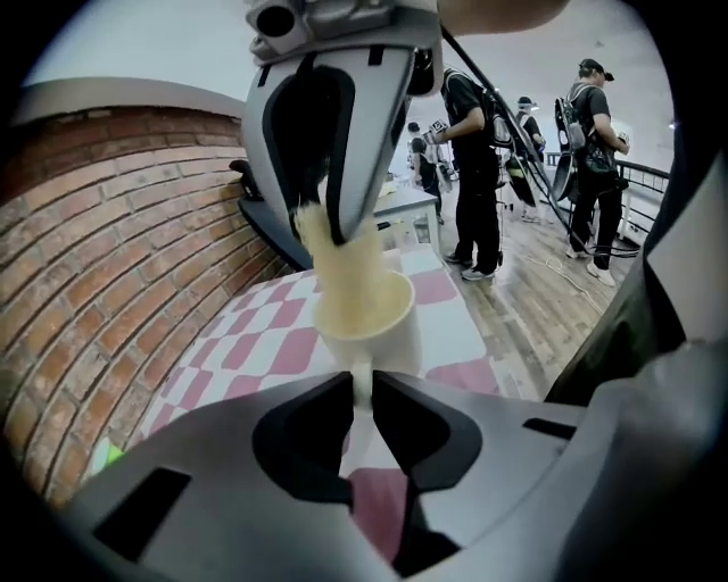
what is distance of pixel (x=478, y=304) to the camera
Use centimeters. 118.6 centimeters.
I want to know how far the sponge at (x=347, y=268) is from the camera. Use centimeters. 10.4 centimeters.
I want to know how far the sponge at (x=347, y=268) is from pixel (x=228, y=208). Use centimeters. 70.2 centimeters.
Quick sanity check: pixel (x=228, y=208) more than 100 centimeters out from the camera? No.
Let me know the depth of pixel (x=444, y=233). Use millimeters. 2372 millimeters.
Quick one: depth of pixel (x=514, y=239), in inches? 69.1 inches.
